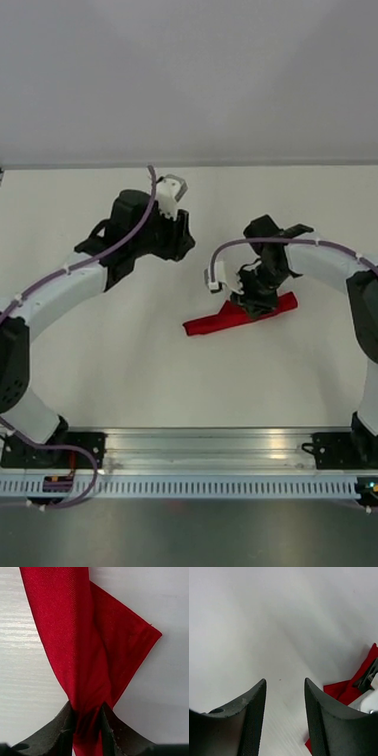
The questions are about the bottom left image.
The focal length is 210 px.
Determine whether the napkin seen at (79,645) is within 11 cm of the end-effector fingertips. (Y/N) Y
